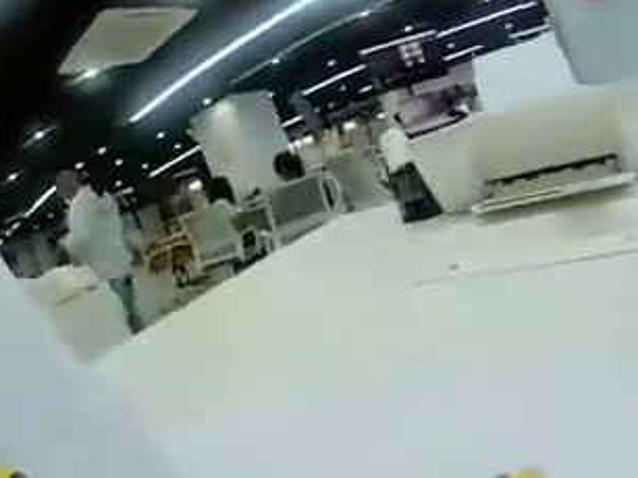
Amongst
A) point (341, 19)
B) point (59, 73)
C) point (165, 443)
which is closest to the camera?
point (165, 443)

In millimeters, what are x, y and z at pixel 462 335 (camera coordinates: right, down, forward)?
(109, 70, 313)

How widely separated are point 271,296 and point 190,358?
0.595 ft

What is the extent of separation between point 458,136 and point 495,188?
0.387 ft

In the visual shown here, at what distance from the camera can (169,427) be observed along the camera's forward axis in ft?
1.040

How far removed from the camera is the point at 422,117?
299.9cm

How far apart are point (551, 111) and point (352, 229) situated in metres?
0.496

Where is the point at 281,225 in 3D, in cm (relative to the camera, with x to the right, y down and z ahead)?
(-24.7, -9.0, 291.3)

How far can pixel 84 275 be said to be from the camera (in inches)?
73.82

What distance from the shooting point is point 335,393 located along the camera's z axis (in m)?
0.295

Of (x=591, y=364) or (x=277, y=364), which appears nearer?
(x=591, y=364)

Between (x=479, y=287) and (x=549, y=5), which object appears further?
(x=549, y=5)

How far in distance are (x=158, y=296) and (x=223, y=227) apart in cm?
119.8

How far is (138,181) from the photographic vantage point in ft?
15.786

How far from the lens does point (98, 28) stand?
8.333ft

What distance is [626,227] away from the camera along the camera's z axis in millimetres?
384

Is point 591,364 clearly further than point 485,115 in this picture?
No

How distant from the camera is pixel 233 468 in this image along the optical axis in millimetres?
237

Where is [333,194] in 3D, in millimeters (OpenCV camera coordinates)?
(101, -303, 2972)

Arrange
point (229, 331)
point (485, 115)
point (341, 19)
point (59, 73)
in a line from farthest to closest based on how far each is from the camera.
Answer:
1. point (341, 19)
2. point (59, 73)
3. point (485, 115)
4. point (229, 331)

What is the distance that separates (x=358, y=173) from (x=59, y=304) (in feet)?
5.852

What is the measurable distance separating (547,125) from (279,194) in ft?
7.750

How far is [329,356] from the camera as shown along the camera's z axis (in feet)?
1.183
